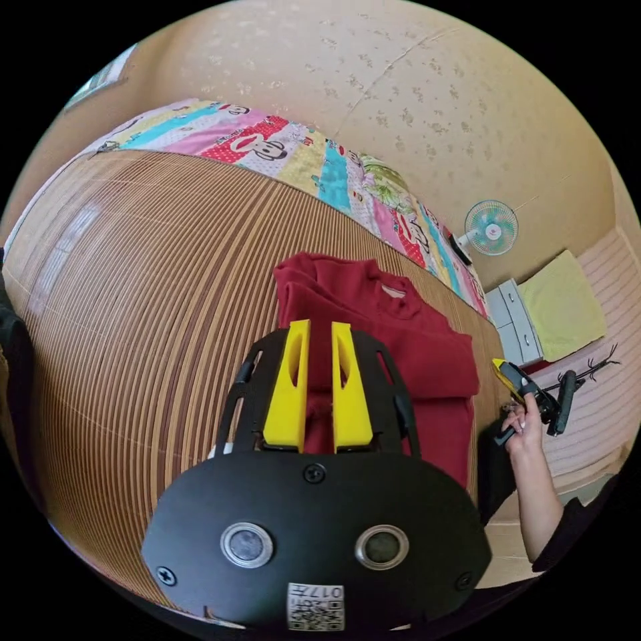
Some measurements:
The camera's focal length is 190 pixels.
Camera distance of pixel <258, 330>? approx. 27 centimeters
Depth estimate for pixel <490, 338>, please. approx. 91 centimeters
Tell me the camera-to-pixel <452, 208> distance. approx. 120 centimeters
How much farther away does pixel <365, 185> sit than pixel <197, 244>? approx. 52 centimeters
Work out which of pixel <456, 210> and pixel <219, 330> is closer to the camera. pixel <219, 330>
